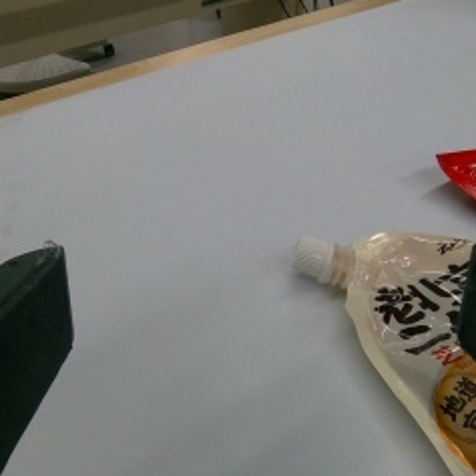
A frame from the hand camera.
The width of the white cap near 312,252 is 2 cm.
